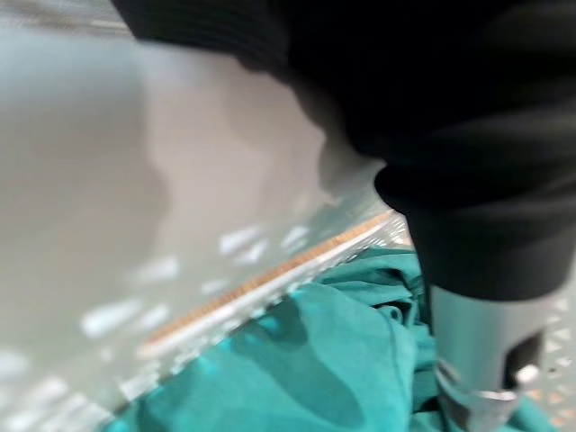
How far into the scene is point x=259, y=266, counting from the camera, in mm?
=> 102 mm.
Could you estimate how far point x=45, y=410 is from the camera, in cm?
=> 8.8 cm.
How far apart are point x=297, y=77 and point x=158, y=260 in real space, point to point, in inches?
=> 2.2 in.
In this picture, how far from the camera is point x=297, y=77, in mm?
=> 52 mm.
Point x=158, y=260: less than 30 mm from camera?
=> No.
